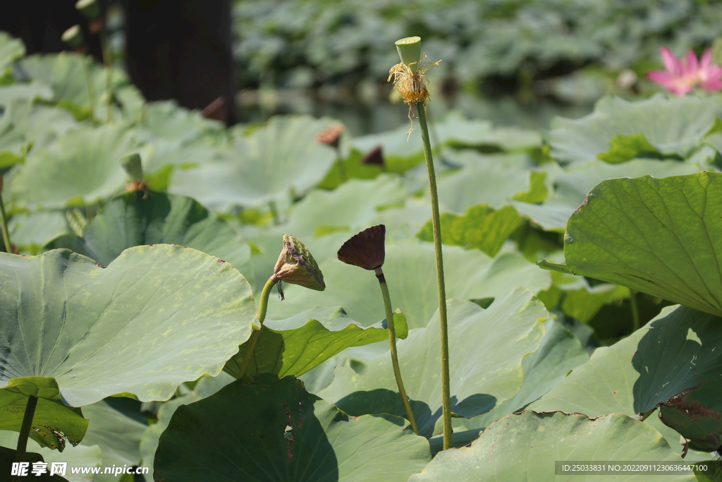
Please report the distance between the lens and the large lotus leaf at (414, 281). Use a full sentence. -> The large lotus leaf at (414, 281) lies at roughly 1.458 m from the camera.
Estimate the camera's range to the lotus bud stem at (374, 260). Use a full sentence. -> The lotus bud stem at (374, 260) appears at a camera distance of 1.036 m.
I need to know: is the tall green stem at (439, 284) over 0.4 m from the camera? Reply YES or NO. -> YES
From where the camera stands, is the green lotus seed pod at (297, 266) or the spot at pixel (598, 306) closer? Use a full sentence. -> Between the green lotus seed pod at (297, 266) and the spot at pixel (598, 306), the one more in the foreground is the green lotus seed pod at (297, 266).
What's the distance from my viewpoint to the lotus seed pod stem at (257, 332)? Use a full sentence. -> Measured from the camera, the lotus seed pod stem at (257, 332) is 1.066 m away.
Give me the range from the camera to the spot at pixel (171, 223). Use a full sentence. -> Relative to the camera, the spot at pixel (171, 223) sits at a depth of 1.414 m.
